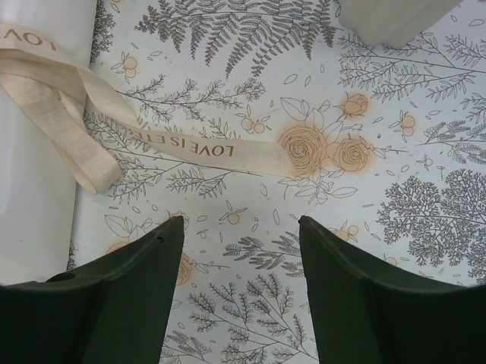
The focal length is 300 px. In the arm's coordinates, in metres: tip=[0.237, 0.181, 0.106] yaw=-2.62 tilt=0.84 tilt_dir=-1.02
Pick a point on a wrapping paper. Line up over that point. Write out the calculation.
Wrapping paper: at (38, 186)
Where the gripper would land: (245, 205)
Offset right in the image ≈ -0.138 m
Offset up in the image ≈ 0.017 m
Image right, in the arm's axes = (cos(yaw), sin(yaw)) = (cos(-2.62), sin(-2.62)) = (-0.867, -0.498)
Image up, in the arm's axes = (-sin(yaw), cos(yaw)) = (0.498, -0.867)
Move = offset right * image right + offset up * image up = -0.138 * (-0.867, -0.498) + 0.017 * (0.498, -0.867) = (0.128, 0.054) m
New position = tip + move = (0.237, 0.181) + (0.128, 0.054) = (0.365, 0.235) m
Length of the move = sqrt(0.128^2 + 0.054^2) = 0.139 m
Already lined up (within 0.02 m)? 0.139 >= 0.02, so no
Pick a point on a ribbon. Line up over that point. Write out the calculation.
Ribbon: at (46, 83)
Where the gripper would land: (245, 205)
Offset right in the image ≈ -0.127 m
Offset up in the image ≈ 0.084 m
Image right, in the arm's axes = (cos(yaw), sin(yaw)) = (cos(-2.62), sin(-2.62)) = (-0.867, -0.498)
Image up, in the arm's axes = (-sin(yaw), cos(yaw)) = (0.498, -0.867)
Move = offset right * image right + offset up * image up = -0.127 * (-0.867, -0.498) + 0.084 * (0.498, -0.867) = (0.152, -0.010) m
New position = tip + move = (0.237, 0.181) + (0.152, -0.010) = (0.389, 0.171) m
Length of the move = sqrt(0.152^2 + (-0.010)^2) = 0.152 m
Already lined up (within 0.02 m)? 0.152 >= 0.02, so no
